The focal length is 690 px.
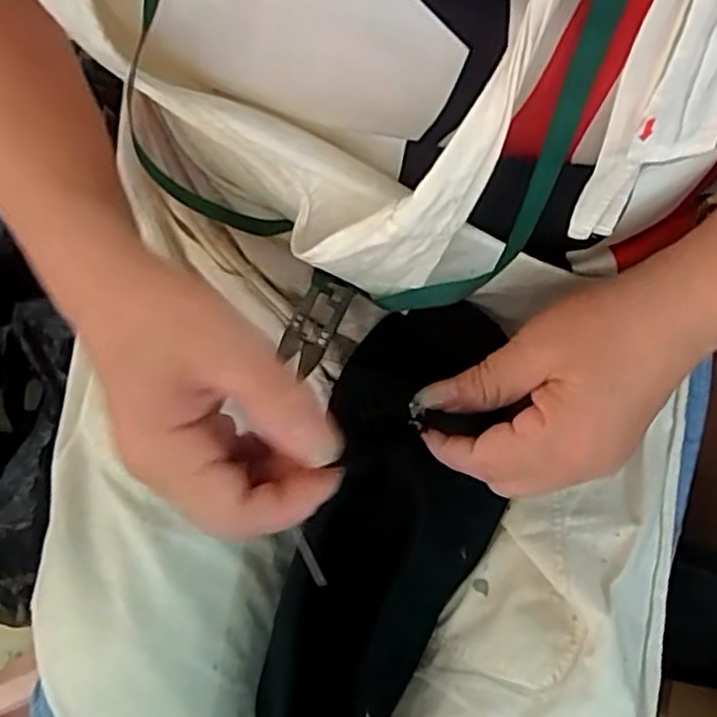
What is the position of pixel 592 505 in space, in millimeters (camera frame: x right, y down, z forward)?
(118, 75, 333)

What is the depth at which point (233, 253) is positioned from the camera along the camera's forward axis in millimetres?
371

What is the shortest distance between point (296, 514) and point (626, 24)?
0.190 metres

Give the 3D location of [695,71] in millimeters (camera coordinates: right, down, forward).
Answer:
(94, -79, 194)

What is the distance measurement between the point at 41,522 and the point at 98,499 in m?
0.181

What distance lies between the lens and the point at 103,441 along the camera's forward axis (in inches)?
15.28

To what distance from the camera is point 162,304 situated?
0.260 meters

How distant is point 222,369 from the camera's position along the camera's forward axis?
0.255 meters

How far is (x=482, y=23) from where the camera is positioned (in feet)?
0.678

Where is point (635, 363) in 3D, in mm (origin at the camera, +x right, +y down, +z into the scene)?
(108, 2, 260)

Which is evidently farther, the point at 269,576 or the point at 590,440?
the point at 269,576

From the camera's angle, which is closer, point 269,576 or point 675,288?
point 675,288

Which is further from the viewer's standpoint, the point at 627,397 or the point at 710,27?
the point at 627,397

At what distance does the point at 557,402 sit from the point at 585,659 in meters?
0.128

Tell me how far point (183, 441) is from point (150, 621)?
13.7 centimetres

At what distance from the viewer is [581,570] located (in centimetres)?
31.2

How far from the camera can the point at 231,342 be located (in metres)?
0.259

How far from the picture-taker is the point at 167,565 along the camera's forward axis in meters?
0.345

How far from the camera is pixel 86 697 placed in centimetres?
32.4

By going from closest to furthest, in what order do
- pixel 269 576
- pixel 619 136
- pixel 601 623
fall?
1. pixel 619 136
2. pixel 601 623
3. pixel 269 576

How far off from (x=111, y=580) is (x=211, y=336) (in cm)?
16.6

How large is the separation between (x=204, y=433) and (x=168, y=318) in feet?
0.142

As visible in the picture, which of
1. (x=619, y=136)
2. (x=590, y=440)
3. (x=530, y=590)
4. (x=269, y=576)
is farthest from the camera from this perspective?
(x=269, y=576)
